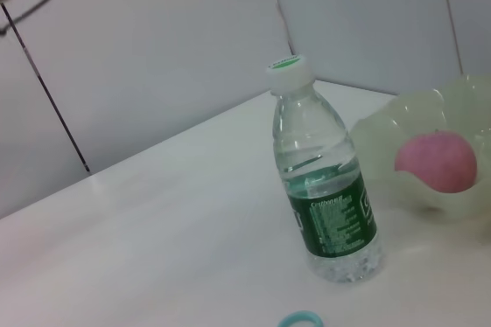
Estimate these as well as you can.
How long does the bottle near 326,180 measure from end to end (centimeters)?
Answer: 18.0 cm
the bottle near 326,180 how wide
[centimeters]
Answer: 5.8 cm
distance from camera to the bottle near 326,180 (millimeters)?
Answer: 381 mm
